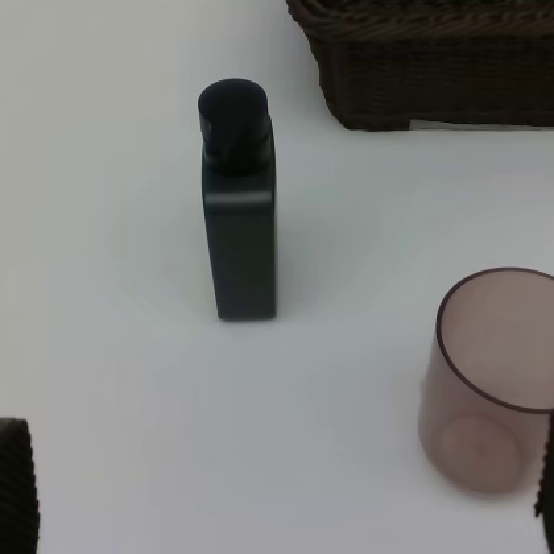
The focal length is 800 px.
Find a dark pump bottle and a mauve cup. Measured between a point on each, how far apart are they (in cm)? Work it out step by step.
Dark pump bottle: pixel (238, 158), depth: about 34.9 cm
Mauve cup: pixel (525, 346), depth: about 35.1 cm
Offset in the image plane: about 15.0 cm
Depth offset = 35.1 - 34.9 = 0.2 cm
Total distance = sqrt(offset in the image plane^2 + depth offset^2) = sqrt(15.0^2 + 0.2^2) = 15.0 cm
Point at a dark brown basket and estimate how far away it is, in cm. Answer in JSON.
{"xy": [519, 23], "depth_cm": 44.3}
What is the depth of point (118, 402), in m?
0.407
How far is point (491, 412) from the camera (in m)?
0.304
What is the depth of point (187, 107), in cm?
55.3
